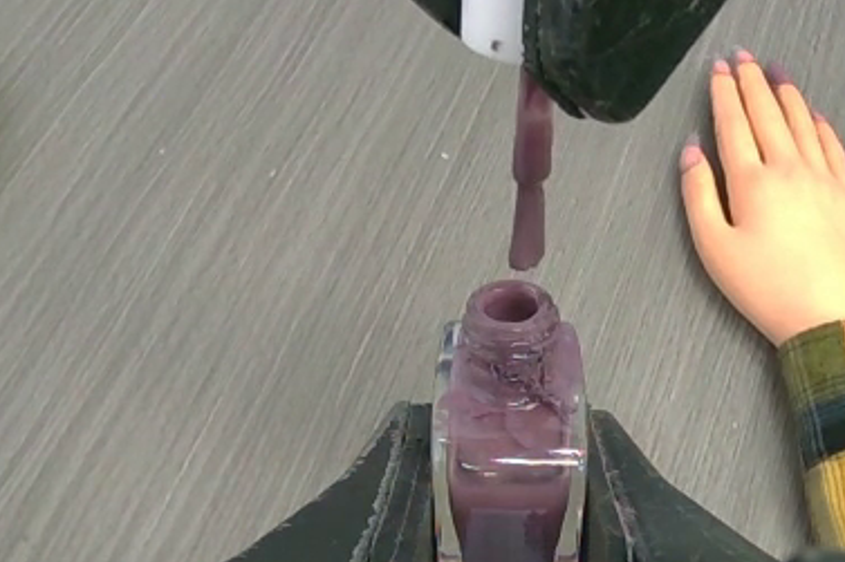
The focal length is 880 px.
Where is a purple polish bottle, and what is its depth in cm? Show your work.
Location: (507, 446)
Edges: (433, 447), (586, 447)
Apparent span = 586 - 433 = 153 px
Physical span ≈ 1.9 cm
Depth = focal length × physical span / apparent span = 880 × 1.9 / 153 = 10.9 cm
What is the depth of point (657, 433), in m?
0.40
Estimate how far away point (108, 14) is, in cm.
51.3
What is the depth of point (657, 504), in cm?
9.8
